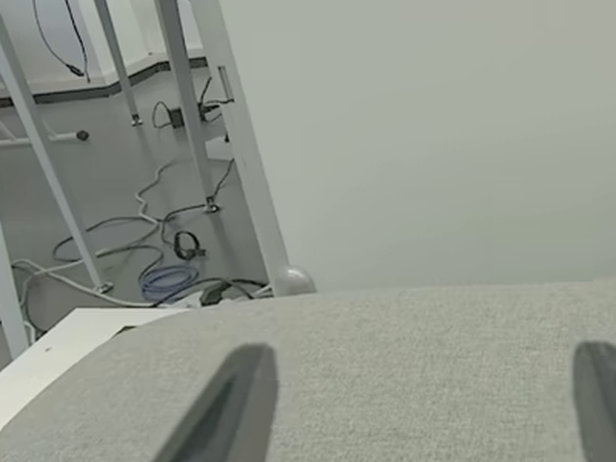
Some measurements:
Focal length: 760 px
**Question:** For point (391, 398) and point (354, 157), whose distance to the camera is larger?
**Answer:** point (354, 157)

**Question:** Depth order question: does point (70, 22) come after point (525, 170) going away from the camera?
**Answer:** Yes.

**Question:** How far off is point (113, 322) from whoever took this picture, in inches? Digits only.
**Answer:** 37.7

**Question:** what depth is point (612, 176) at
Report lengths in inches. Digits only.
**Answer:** 24.3

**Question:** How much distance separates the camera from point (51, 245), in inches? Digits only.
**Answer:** 69.1

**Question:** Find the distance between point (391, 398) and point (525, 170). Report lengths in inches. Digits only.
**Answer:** 14.1

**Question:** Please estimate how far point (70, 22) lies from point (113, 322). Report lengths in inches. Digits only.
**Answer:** 79.5

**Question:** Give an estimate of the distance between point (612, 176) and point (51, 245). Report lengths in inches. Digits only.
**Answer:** 55.4

